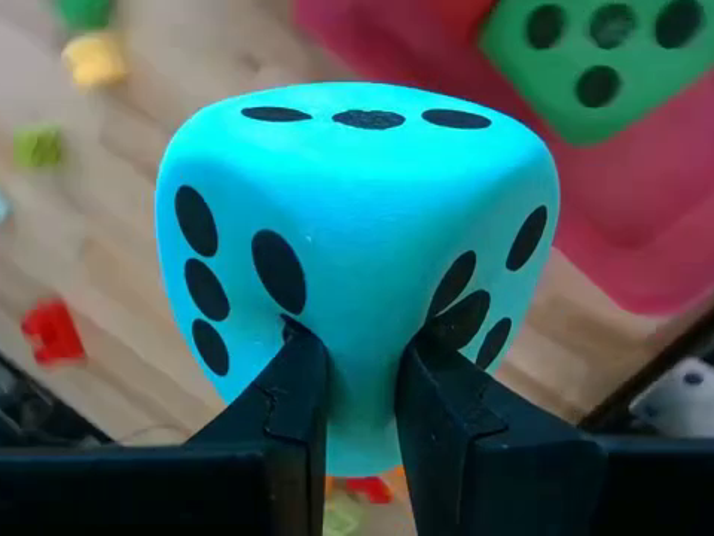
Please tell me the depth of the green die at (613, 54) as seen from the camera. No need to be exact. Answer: The range from the camera to the green die at (613, 54) is 20 centimeters.
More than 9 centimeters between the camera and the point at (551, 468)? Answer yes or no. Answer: no
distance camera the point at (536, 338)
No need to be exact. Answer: From the lens, the point at (536, 338) is about 34 centimeters away.
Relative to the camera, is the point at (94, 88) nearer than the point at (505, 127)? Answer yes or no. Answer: no
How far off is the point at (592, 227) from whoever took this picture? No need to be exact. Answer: From the lens, the point at (592, 227) is about 30 centimeters away.
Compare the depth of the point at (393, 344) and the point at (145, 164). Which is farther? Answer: Comparing how far the point at (393, 344) and the point at (145, 164) are from the camera, the farther is the point at (145, 164).
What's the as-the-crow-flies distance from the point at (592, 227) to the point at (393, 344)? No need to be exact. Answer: From the point at (592, 227) to the point at (393, 344) it is 25 centimeters.
